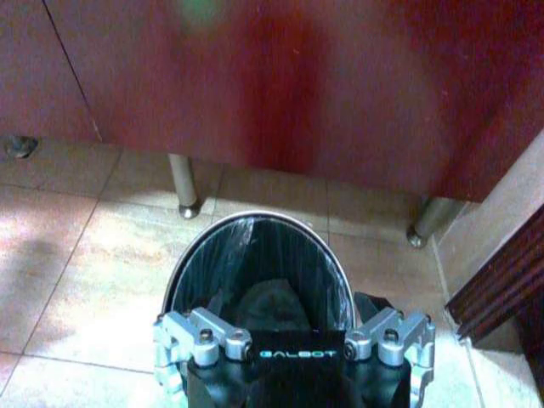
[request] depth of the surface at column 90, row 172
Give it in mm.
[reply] That's 775 millimeters.
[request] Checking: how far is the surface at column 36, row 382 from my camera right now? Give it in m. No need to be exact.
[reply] 0.53 meters.
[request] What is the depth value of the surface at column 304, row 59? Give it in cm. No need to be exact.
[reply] 40 centimeters.
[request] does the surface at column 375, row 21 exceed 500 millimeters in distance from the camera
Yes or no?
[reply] no
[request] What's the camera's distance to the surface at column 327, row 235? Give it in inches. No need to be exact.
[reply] 29 inches from the camera.
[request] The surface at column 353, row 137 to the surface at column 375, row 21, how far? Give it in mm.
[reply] roughly 146 millimeters
